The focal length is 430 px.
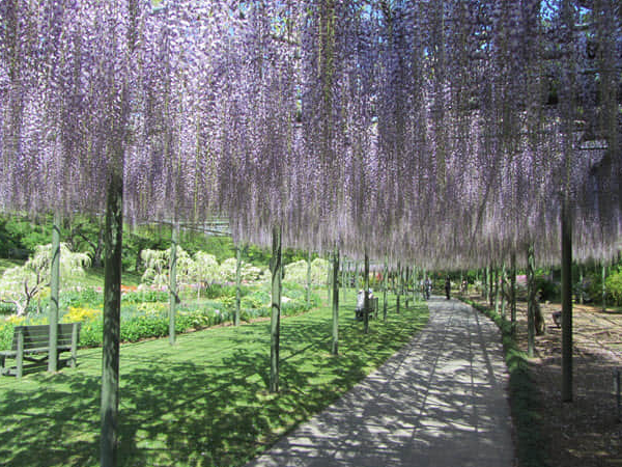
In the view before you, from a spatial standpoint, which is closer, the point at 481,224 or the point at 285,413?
the point at 285,413

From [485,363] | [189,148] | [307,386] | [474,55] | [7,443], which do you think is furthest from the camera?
[485,363]

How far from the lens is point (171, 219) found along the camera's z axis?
8.64 metres

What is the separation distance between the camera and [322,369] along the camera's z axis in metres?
7.11

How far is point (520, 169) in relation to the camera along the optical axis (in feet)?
19.5

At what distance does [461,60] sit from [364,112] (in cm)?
118

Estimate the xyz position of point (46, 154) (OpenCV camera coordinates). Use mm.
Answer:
(-3254, -974, 5281)

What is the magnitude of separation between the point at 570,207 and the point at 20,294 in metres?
11.7

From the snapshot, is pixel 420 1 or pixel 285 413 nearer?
pixel 420 1

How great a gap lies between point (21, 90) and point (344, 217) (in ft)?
20.5

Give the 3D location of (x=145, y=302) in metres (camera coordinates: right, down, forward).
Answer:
(-5.77, 2.40, 15.04)

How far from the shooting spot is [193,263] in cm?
1618

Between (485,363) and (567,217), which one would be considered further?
(485,363)

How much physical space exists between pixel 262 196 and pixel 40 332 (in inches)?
161

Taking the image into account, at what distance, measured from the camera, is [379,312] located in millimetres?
18443

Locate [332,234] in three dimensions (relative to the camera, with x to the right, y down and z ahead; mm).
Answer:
(468, 12, 9634)

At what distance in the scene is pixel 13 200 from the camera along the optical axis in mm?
7039

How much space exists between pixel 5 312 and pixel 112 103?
14.3 metres

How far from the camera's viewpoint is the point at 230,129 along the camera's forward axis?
14.0 feet

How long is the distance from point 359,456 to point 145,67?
134 inches

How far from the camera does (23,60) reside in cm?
266

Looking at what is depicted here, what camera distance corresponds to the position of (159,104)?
10.3 ft

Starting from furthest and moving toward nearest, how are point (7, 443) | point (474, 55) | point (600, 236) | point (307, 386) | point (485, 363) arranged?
point (600, 236) > point (485, 363) > point (307, 386) > point (7, 443) > point (474, 55)
